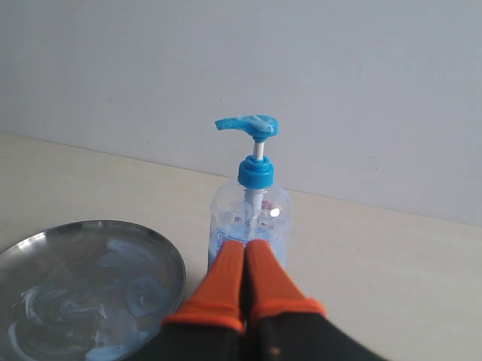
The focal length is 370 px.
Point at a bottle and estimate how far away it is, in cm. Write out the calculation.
Pixel: (251, 208)
Edge pixels: (217, 190), (287, 194)
Apparent size = sqrt((287 - 217)**2 + (194 - 190)**2) = 70 px
Physical size ~ 7.5 cm
Depth = focal length * physical size / apparent size = 370 * 7.5 / 70 = 39.6 cm
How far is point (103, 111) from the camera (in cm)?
77.5
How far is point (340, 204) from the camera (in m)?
0.720
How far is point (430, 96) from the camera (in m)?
0.596
